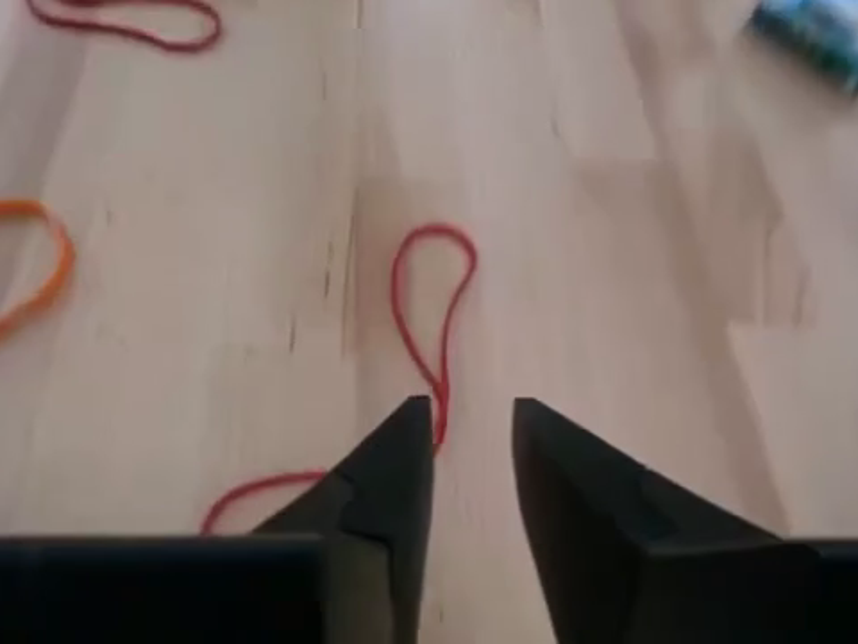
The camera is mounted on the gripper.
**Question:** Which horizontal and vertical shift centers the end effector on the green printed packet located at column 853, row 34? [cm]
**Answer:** 20.1 right and 9.5 up

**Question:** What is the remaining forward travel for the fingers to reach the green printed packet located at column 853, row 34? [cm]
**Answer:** 21.9

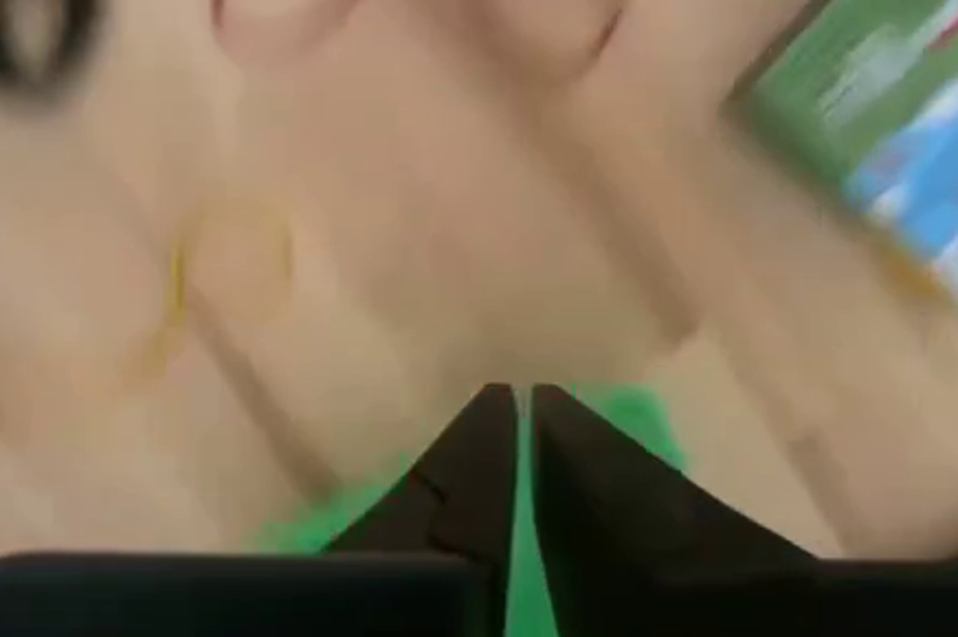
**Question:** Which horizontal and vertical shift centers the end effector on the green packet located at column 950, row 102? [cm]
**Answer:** 12.5 right and 3.6 up

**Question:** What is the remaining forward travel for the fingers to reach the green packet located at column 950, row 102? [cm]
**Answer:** 10.9

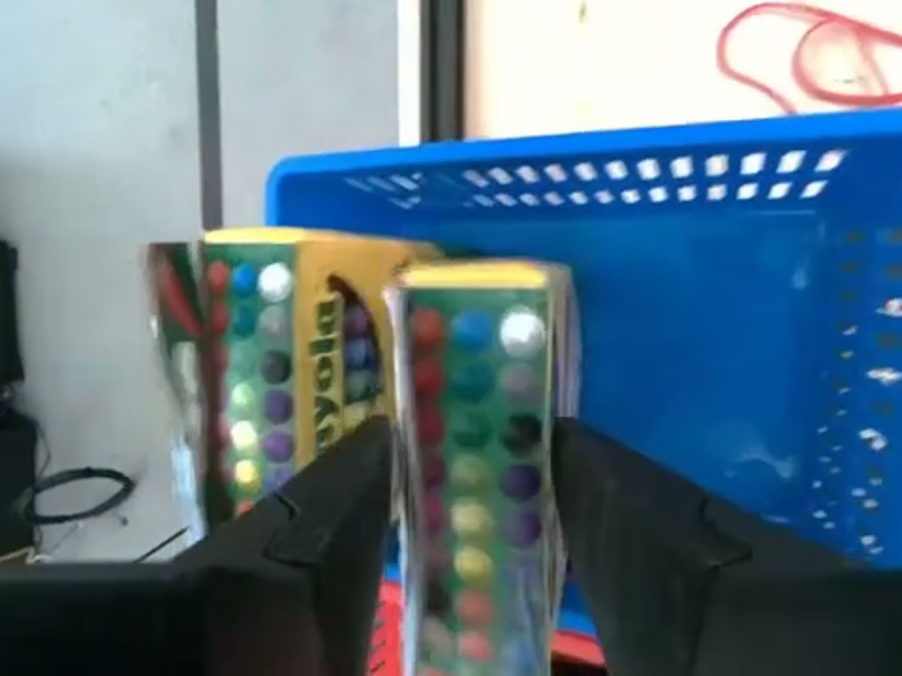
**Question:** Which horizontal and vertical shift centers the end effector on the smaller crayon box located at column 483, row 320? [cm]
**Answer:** 0.0 right and 2.5 up

